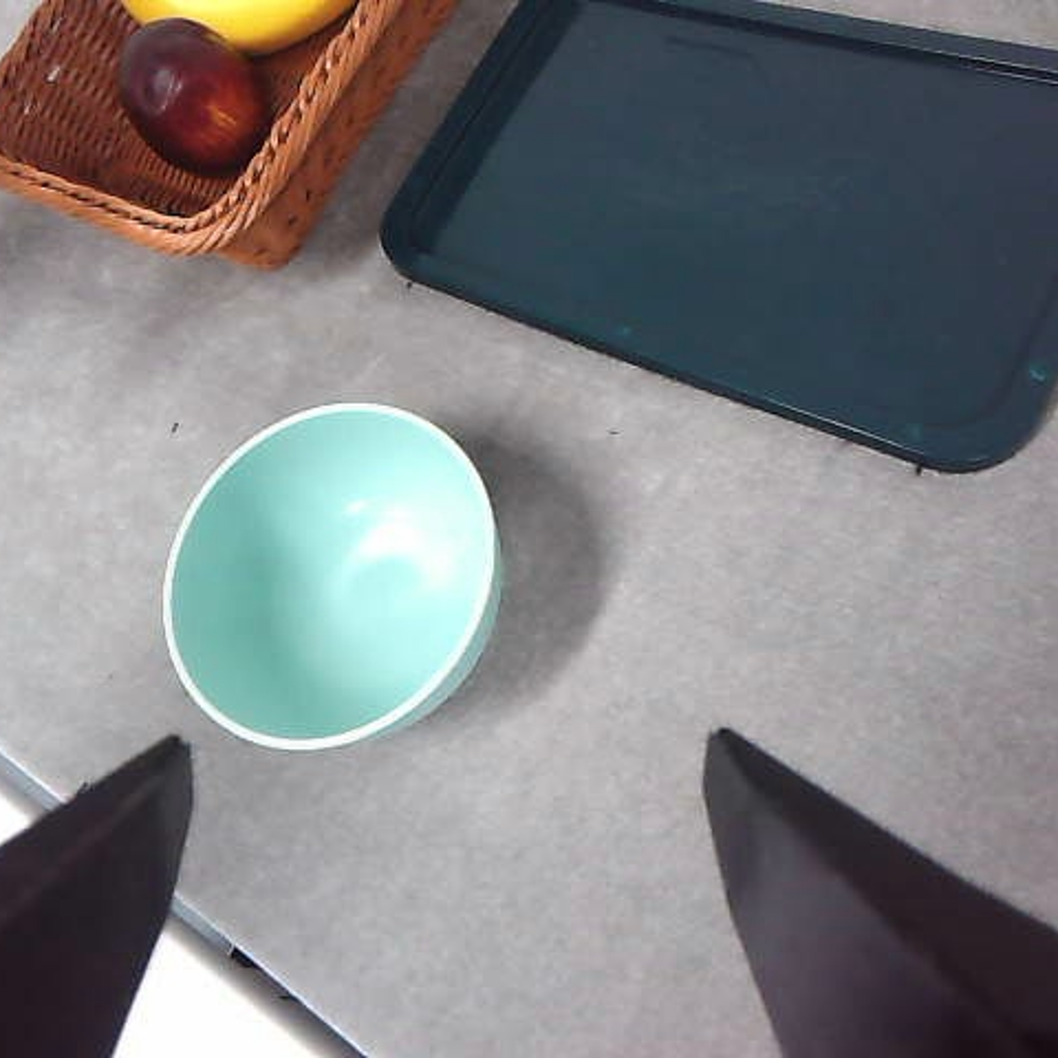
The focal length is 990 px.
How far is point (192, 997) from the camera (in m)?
0.346
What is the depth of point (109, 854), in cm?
9.8
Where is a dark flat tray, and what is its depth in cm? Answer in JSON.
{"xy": [783, 210], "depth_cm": 37.4}
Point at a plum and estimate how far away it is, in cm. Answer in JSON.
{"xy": [192, 93], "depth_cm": 42.6}
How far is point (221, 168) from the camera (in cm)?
46.4
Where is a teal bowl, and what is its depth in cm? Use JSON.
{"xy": [336, 574], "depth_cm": 37.8}
